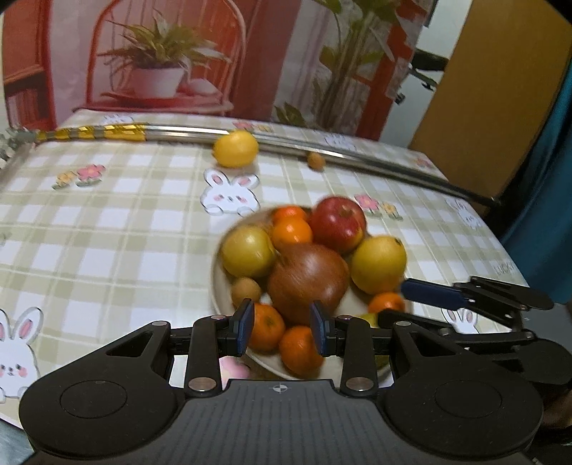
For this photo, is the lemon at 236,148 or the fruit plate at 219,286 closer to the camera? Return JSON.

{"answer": "fruit plate"}

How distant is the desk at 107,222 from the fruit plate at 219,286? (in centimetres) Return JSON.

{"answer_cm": 14.6}

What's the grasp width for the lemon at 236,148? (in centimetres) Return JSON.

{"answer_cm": 6.1}

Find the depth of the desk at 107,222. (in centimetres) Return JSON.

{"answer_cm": 23.2}

